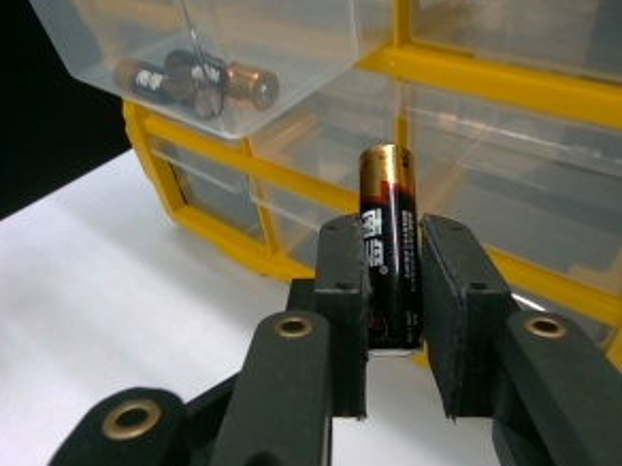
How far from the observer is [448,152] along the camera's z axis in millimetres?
213

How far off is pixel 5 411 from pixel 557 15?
1.330 ft

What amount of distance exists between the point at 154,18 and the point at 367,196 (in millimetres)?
99

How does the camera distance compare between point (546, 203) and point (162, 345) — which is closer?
point (546, 203)

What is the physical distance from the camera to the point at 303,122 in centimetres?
27.0

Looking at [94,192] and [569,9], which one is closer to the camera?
[569,9]

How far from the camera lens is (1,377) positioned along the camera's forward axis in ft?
1.195

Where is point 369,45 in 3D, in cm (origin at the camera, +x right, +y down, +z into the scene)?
(2.4, -7.7, 18.6)

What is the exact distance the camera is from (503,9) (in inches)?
6.28

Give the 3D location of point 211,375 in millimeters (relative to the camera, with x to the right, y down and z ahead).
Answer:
(-70, 102, 339)

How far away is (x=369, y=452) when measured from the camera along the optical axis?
0.926 ft

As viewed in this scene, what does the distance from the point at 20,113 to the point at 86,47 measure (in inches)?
50.97

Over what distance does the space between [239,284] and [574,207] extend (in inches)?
11.05

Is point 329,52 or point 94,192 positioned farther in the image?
point 94,192

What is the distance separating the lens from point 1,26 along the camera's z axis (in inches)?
45.53

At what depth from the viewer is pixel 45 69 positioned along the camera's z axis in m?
1.272

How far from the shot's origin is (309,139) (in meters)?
0.276

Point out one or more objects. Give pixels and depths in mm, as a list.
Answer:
- pulled-out drawer [252,24]: 140 mm
